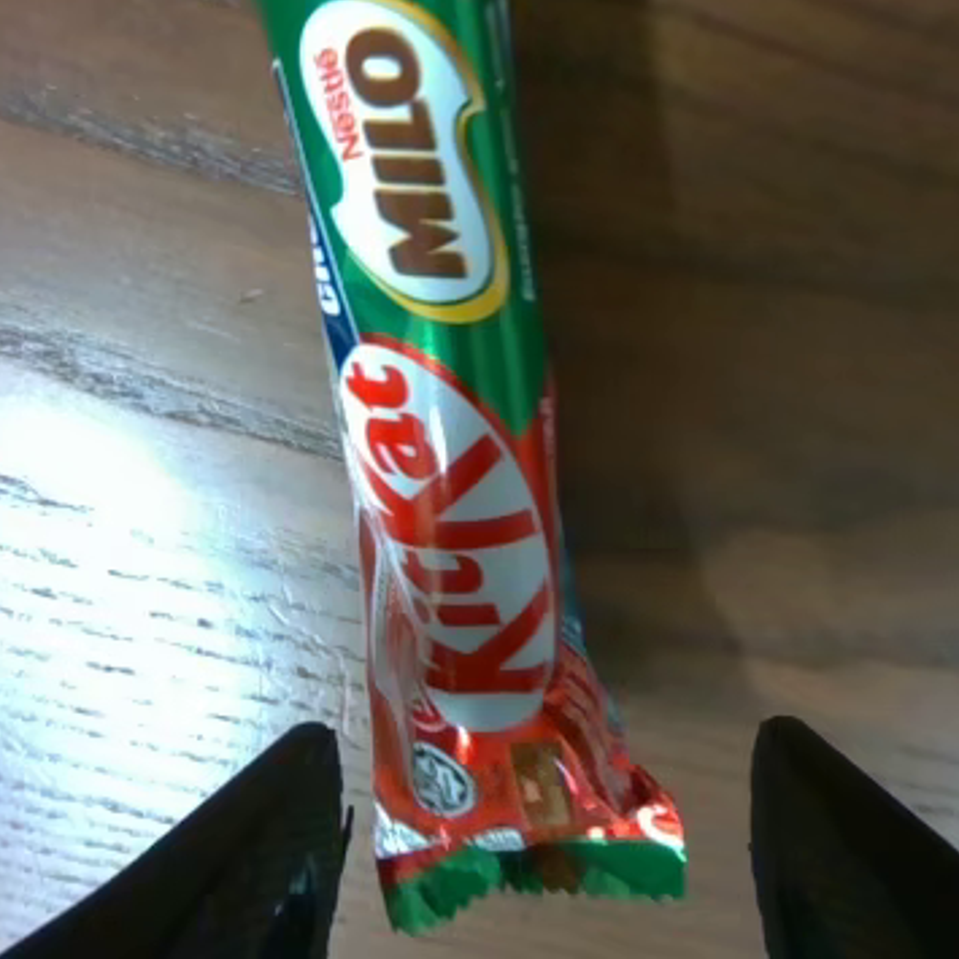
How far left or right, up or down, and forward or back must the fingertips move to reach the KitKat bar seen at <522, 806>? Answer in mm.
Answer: Left: 1 mm; down: 3 mm; forward: 1 mm.
